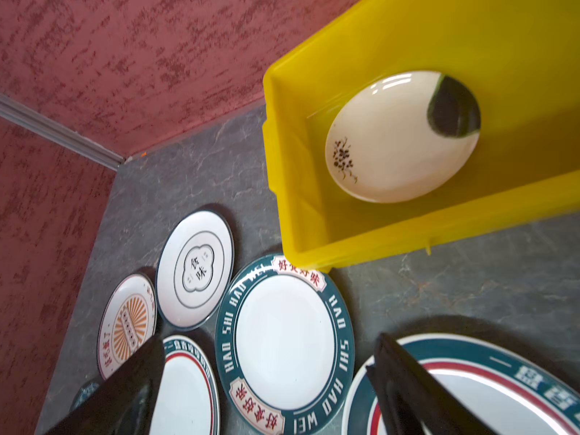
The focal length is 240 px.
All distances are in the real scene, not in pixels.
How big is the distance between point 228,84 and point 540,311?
0.49 metres

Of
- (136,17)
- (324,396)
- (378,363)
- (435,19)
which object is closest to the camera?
(378,363)

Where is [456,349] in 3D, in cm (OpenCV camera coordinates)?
(13.1, 9.9, 21.2)

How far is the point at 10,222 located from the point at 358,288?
2.518ft

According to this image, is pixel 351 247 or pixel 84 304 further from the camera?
pixel 84 304

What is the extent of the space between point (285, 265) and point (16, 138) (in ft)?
2.42

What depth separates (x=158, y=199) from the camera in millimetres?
522

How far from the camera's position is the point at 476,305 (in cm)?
22.7

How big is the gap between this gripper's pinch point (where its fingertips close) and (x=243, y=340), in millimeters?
244

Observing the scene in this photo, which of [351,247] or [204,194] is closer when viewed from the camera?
[351,247]

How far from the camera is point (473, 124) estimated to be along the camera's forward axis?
243mm

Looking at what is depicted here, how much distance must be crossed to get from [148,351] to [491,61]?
0.37m

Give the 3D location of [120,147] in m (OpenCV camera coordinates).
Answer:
(-0.505, -0.195, 0.671)

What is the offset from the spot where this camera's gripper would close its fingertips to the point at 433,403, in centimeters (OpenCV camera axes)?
(4.6, -0.5, -3.0)

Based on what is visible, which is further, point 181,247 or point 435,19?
point 181,247

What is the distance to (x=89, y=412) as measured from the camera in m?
0.06

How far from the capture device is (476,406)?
0.20m

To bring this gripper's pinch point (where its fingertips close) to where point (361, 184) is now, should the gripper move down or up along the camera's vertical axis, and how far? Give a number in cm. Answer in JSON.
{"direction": "up", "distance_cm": 8.4}

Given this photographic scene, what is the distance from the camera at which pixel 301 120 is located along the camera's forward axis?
0.35 meters

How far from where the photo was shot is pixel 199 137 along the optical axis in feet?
1.69

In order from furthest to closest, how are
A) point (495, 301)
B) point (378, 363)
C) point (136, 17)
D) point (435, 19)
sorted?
point (136, 17) → point (435, 19) → point (495, 301) → point (378, 363)

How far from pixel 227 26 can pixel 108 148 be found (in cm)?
56.9

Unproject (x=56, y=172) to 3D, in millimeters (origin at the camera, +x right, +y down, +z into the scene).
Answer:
(-628, -114, 587)

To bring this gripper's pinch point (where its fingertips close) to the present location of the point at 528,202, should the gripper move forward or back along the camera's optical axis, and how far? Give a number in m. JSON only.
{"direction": "forward", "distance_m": 0.056}

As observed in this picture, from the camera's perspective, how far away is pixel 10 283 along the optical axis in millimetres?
499

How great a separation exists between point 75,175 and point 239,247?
605mm

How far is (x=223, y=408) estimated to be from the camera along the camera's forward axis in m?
0.31
